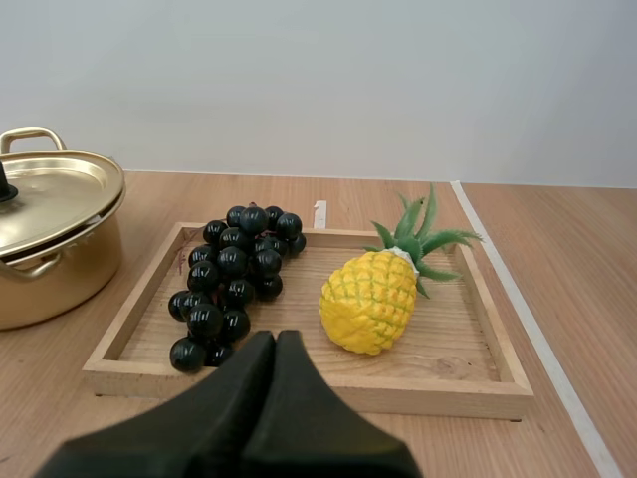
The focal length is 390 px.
| the wooden tray at pixel (353,392) depth (from camera) | 221 millimeters. |
| closer: point (587,366) or point (84,146) | Point (587,366). |
| measured depth of the yellow pineapple at pixel (370,300) | 222 millimeters. |
| nearer the camera, point (227,164) or point (485,292) | Point (485,292). |
| farther from viewpoint point (81,296) vs point (344,340) | Point (81,296). |
| point (110,396) camera distance | 236 millimeters. |
